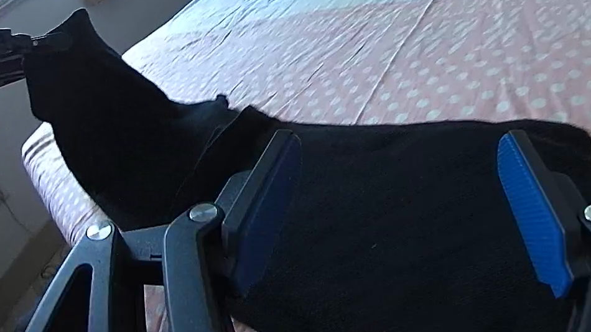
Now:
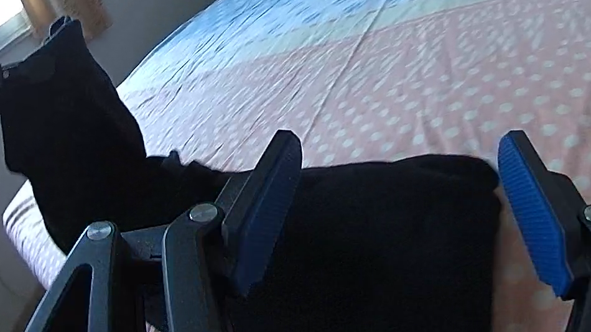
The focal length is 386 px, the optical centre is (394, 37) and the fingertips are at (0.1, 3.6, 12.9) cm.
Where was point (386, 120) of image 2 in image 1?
[466, 84]
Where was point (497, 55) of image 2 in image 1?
[580, 32]
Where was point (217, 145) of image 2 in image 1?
[270, 93]
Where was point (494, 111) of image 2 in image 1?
[582, 86]
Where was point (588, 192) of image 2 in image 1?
out of view
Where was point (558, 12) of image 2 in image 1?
out of view
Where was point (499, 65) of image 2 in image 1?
[583, 43]
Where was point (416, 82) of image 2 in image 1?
[496, 49]
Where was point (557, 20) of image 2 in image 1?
out of view
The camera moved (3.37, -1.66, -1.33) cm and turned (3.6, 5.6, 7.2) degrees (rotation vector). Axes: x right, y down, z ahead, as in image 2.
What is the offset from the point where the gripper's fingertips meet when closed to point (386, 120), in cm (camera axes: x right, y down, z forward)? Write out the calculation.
In image 1: (466, 84)
Lens distortion: small
Without the rotation = (466, 84) rotated by (-3.6, -5.6, -7.2) degrees = (435, 101)
Parallax in x = 435 - 386 = 49 px
Pixels from centre = 435 - 394 = 41 px
Depth = (focal length * move right - pixels from centre * move ahead) / parallax = (386 * 3.37 - 41 * (-1.33)) / 49 = (1300.82 - (-54.53)) / 49 = 1355.35 / 49 = 27.7 cm
Right of the camera ~ -0.6 cm
Down from the camera ~ 6.1 cm
From the fingertips = (right, down, depth) - fingertips = (-0.6, 6.1, 27.7) - (0.1, 3.6, 12.9) = (-0.7, 2.5, 14.8) cm
Between the fingers? no
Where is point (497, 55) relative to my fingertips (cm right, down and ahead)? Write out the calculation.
In image 1: (580, 32)
Lens distortion: too large to triangulate
Depth ~ 30.0 cm
Right of the camera ~ 8.2 cm
Down from the camera ~ 1.4 cm
From the fingertips = (right, down, depth) - fingertips = (8.2, 1.4, 30.0) - (0.1, 3.6, 12.9) = (8.1, -2.2, 17.1) cm
Between the fingers? no
